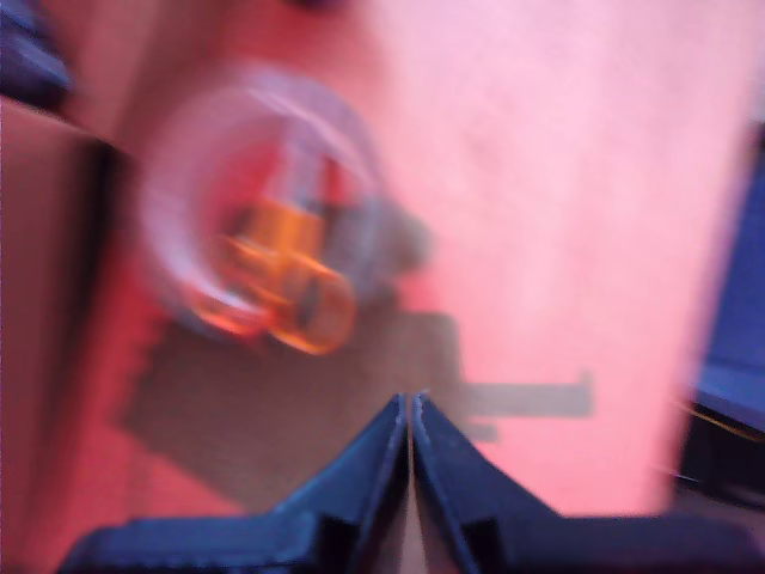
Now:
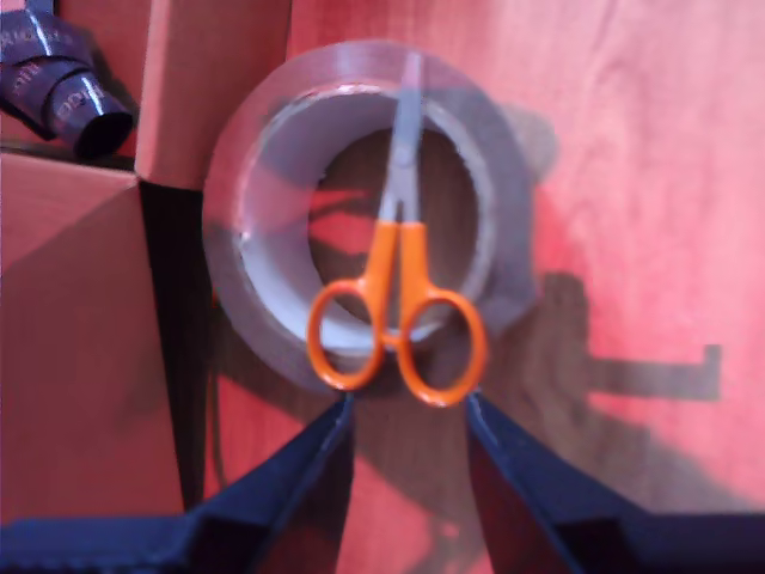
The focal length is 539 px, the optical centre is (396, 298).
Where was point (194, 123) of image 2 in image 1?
[150, 107]
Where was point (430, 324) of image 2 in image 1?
[314, 295]
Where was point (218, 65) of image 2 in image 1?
[180, 69]
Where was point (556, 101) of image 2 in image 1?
[434, 161]
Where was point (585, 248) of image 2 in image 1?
[438, 271]
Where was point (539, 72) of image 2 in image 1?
[425, 139]
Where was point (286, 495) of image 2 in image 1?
on the gripper
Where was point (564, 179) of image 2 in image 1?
[431, 219]
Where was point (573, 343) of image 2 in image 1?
[419, 343]
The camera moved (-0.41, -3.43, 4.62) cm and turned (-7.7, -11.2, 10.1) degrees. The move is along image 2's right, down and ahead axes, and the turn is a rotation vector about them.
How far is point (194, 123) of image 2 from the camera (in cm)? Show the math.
In image 1: (150, 107)
Lens distortion: small
Corrected for the turn = (150, 107) rotated by (7.7, 11.2, -10.1) degrees = (224, 76)
Disparity in y = 76 - 123 = -47 px
Pixels from centre = 76 - 298 = -222 px
Depth = (focal length · move down - pixels from centre · move ahead) / disparity = (539 · (-3.43) - (-222) · 4.62) / (-47) = (-1848.77 - (-1025.64)) / (-47) = -823.13 / (-47) = 17.5 cm
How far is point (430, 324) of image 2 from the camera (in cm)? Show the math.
In image 1: (314, 295)
Lens distortion: small
Corrected for the turn = (314, 295) rotated by (7.7, 11.2, -10.1) degrees = (414, 228)
Disparity in y = 228 - 324 = -96 px
Pixels from centre = 228 - 298 = -70 px
Depth = (focal length · move down - pixels from centre · move ahead) / disparity = (539 · (-3.43) - (-70) · 4.62) / (-96) = (-1848.77 - (-323.4)) / (-96) = -1525.37 / (-96) = 15.9 cm
